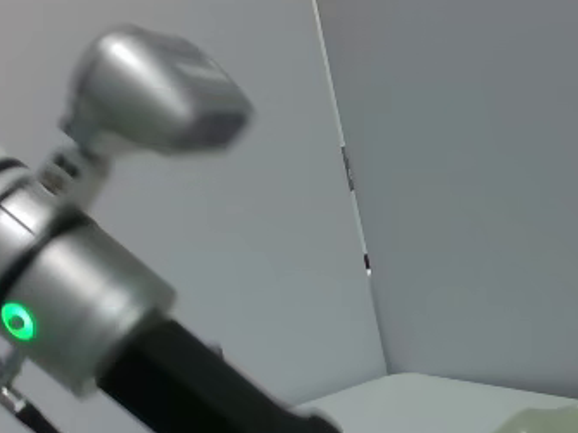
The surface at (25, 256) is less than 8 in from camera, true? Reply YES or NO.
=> NO.
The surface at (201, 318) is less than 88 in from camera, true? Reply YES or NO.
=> YES.
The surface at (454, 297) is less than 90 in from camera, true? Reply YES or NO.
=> YES.
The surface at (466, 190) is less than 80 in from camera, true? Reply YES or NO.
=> YES.
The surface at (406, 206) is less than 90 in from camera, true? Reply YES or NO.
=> YES.
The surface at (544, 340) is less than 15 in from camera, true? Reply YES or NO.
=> NO.
